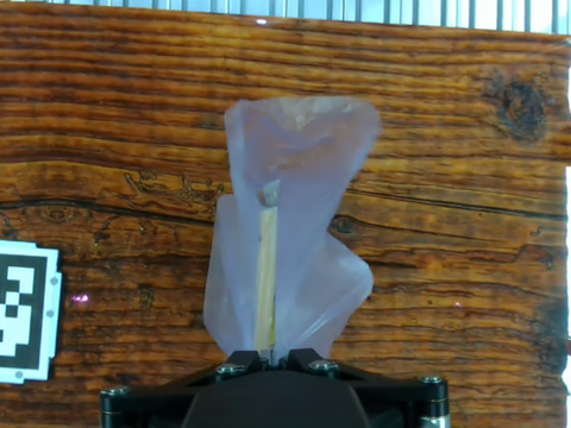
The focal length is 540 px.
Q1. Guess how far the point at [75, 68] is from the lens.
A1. 71.5 cm

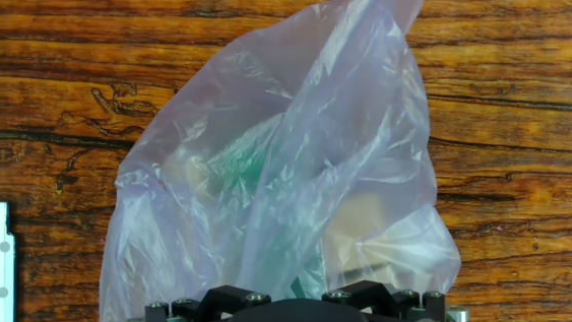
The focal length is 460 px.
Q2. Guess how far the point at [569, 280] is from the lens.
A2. 43.2 cm

